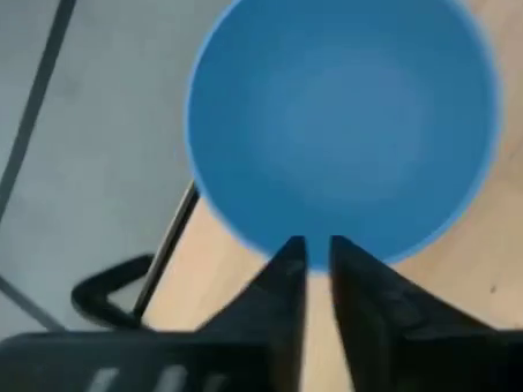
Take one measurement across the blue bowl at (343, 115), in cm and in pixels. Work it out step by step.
True span ~ 16.1 cm
Edge pixels: (186, 124), (498, 124)
Span in pixels = 498 - 186 = 312 px
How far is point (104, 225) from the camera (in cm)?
147.4
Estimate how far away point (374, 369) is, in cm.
7.1
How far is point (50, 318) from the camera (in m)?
1.609
